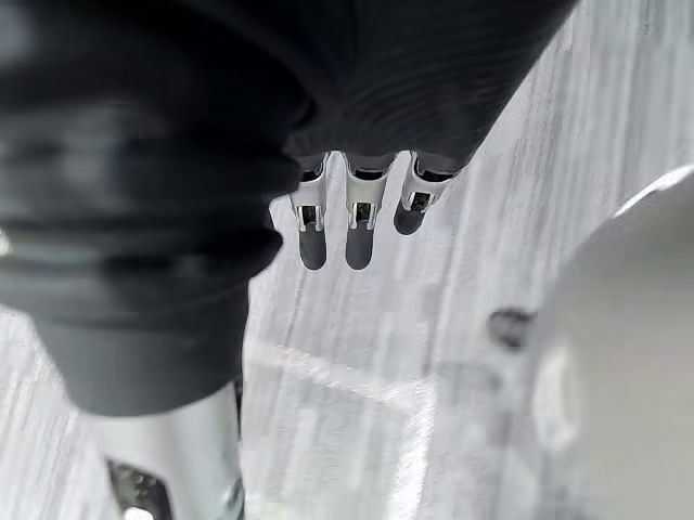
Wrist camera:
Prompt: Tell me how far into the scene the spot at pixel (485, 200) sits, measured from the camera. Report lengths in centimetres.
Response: Roughly 54.2 cm.

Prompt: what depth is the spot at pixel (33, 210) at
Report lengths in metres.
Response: About 0.041 m.

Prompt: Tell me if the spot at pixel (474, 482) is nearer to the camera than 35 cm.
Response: No.

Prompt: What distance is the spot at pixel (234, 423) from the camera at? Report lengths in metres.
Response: 0.065 m, roughly.

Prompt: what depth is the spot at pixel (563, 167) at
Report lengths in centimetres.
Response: Roughly 51.9 cm.

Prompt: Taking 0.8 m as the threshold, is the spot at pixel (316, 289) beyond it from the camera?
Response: No.

